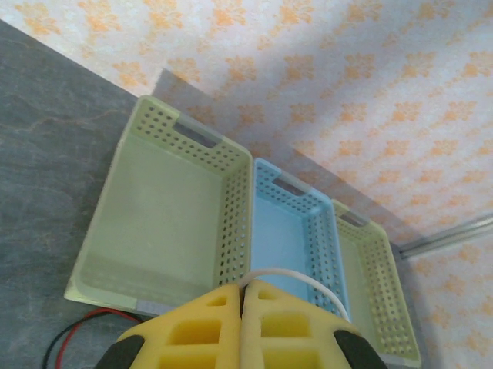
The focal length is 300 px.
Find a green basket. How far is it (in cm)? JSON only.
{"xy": [170, 231], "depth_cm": 45.4}
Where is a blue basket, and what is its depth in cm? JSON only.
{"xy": [295, 230], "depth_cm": 63.9}
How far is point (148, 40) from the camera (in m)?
0.47
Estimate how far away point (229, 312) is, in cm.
7.2
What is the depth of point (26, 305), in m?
0.31
